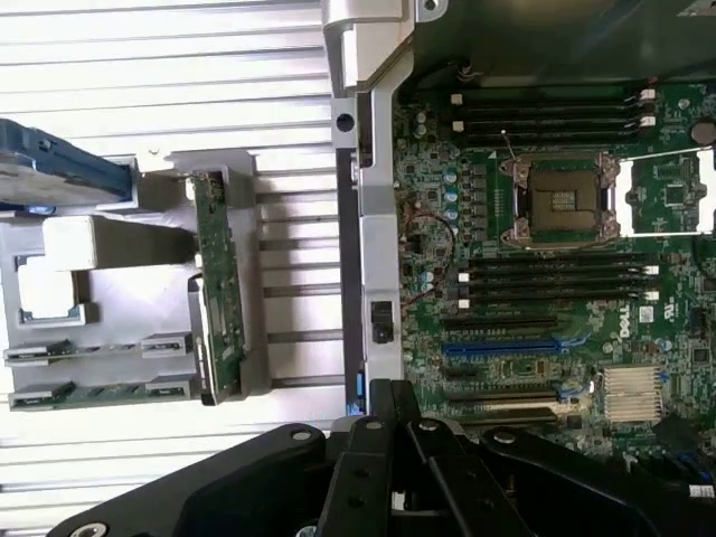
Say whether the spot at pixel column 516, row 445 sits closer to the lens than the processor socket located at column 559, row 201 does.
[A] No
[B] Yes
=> B
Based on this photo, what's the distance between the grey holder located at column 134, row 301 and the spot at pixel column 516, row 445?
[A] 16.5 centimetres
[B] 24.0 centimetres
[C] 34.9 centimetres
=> C
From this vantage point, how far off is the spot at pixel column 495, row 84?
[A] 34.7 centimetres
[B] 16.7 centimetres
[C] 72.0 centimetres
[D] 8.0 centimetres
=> A
